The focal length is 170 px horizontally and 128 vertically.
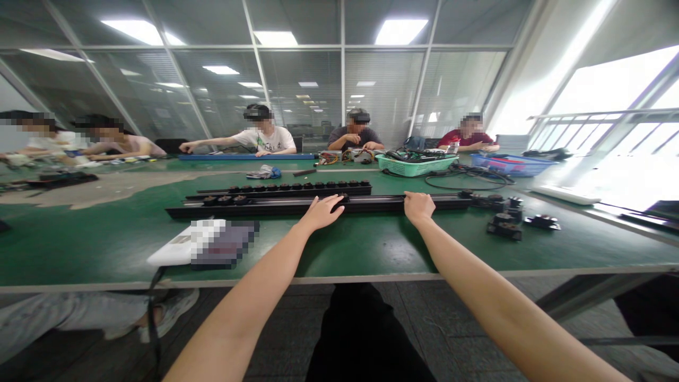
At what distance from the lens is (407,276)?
0.934ft

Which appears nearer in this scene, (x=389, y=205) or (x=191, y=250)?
(x=191, y=250)

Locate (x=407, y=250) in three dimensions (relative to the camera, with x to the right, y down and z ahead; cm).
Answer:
(13.8, 15.2, 35.2)

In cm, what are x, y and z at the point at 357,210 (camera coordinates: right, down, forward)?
(4.5, 5.5, 48.9)

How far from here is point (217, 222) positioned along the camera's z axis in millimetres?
419

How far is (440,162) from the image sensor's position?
919 millimetres

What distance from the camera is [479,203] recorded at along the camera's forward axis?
501 millimetres

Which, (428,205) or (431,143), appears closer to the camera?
(428,205)

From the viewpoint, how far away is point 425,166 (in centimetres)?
87.7

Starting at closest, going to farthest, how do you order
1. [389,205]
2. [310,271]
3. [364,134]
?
[310,271]
[389,205]
[364,134]

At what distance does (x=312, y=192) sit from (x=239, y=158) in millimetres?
1122

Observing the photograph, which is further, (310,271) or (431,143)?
(431,143)

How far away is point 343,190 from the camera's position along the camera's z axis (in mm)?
613

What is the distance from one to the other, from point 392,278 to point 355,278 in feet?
0.209

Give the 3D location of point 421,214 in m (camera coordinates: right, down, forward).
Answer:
(0.183, 0.055, 0.383)

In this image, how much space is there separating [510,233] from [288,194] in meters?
0.624

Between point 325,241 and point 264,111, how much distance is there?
5.552ft

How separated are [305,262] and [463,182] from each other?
84.4 centimetres

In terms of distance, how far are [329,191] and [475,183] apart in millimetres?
683

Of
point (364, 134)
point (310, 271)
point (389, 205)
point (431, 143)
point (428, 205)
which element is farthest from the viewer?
point (431, 143)

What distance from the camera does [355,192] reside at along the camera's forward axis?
24.01 inches

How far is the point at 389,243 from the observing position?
0.369 m

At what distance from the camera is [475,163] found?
1.011 meters
